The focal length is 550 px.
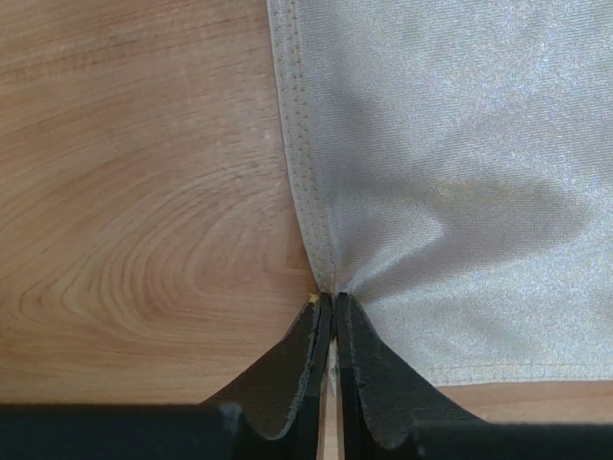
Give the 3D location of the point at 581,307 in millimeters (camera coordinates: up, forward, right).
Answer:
(-21, 143, 74)

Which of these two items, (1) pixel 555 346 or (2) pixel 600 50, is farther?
(1) pixel 555 346

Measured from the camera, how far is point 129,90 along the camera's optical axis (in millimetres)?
137

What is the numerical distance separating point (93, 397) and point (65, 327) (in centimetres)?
2.6

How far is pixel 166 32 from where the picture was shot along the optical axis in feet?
0.430

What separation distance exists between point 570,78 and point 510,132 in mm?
18

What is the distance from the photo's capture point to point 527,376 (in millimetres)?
152

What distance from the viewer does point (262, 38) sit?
129 mm

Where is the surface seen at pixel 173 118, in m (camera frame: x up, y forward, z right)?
(0.028, 0.138, -0.033)

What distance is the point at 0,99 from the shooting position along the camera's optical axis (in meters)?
0.142

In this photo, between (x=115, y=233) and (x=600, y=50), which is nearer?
(x=600, y=50)

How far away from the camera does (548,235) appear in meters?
0.136

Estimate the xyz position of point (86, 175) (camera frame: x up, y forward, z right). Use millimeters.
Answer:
(14, 147, -58)

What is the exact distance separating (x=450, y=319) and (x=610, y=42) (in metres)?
0.078

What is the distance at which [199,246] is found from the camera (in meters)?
0.151

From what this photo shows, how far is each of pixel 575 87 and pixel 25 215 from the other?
0.146m

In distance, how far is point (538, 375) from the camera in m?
0.151

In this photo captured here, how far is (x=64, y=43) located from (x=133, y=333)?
0.081 meters

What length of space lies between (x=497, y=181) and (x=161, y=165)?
86 mm

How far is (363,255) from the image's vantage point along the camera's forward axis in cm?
14.4
